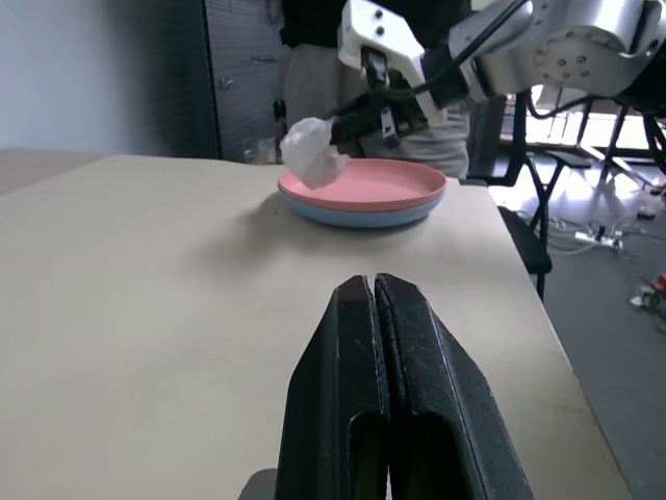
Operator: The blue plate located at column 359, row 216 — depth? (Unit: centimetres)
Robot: It's roughly 39.5 centimetres from the lens.
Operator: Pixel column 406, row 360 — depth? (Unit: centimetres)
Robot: It's roughly 6.5 centimetres from the lens.
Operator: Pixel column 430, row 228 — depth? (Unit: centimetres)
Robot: It's roughly 42.5 centimetres from the lens.
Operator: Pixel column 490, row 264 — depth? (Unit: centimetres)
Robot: It's roughly 36.2 centimetres from the lens.
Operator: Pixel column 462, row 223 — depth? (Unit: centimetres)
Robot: It's roughly 44.0 centimetres from the lens.
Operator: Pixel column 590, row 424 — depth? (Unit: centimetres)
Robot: It's roughly 21.1 centimetres from the lens.
